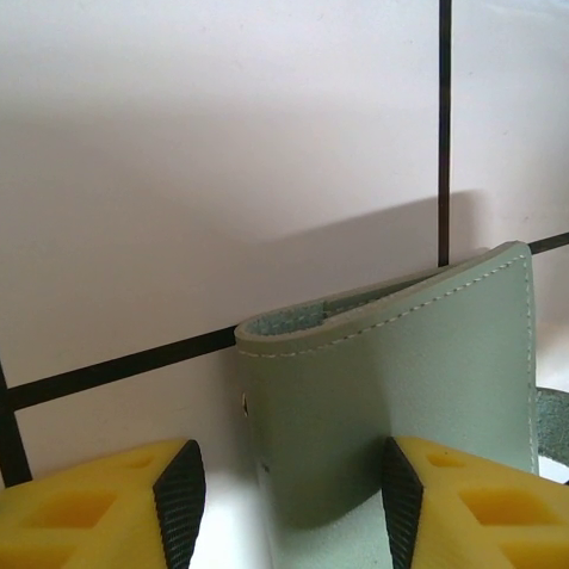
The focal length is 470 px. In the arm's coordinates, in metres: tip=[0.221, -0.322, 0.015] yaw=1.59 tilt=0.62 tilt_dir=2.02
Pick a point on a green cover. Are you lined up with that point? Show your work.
Green cover: pixel (424, 354)
Spot straight below the gripper: (289, 457)
Offset right in the picture ≈ 0.025 m
Offset up in the picture ≈ 0.021 m
Picture right, in the arm's axes = (cos(yaw), sin(yaw)) = (cos(1.59), sin(1.59)) = (-0.019, 1.000)
Picture up, in the arm's axes = (-sin(yaw), cos(yaw)) = (-1.000, -0.019)
Move = offset right × picture right + offset up × picture up = 0.025 × (-0.019, 1.000) + 0.021 × (-1.000, -0.019) = (-0.021, 0.025) m
Target = tip + move = (0.221, -0.322) + (-0.021, 0.025) = (0.200, -0.297) m
Length of the move = √((-0.021)² + 0.025²) = 0.033 m
Lined up (within 0.02 m)? 0.033 ≥ 0.02, so no
